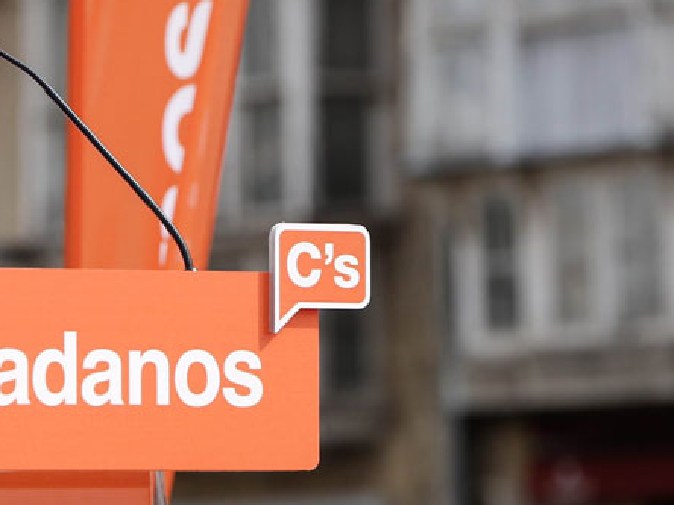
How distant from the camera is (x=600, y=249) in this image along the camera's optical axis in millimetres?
22064

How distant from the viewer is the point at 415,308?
23888 mm

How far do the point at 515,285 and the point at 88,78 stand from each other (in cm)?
1461

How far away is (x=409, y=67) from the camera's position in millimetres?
23293

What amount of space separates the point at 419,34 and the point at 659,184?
7.75ft

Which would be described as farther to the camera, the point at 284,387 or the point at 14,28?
the point at 14,28

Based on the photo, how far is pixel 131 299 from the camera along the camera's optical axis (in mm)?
3746

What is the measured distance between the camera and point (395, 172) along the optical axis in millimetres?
24120

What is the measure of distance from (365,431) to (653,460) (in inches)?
98.4

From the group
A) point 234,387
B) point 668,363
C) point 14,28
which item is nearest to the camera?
point 234,387

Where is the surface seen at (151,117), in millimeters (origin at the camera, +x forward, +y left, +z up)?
(8192, 473, 343)

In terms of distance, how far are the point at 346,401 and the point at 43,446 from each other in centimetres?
1995

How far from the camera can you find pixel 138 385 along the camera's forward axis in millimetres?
3751

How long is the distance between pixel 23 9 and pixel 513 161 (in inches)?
187

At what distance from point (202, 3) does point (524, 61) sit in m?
14.4

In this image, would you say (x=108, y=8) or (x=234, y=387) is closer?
(x=234, y=387)

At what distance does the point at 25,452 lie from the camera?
12.2ft

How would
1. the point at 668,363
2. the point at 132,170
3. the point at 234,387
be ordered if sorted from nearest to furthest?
1. the point at 234,387
2. the point at 132,170
3. the point at 668,363

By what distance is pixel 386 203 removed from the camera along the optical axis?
79.2ft

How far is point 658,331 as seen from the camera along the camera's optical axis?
21.6 metres

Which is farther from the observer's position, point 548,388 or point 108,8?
point 548,388

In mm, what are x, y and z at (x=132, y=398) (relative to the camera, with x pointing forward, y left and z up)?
(3751, 237, -169)

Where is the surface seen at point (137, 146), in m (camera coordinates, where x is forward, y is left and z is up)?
(8.15, 0.50, 0.27)
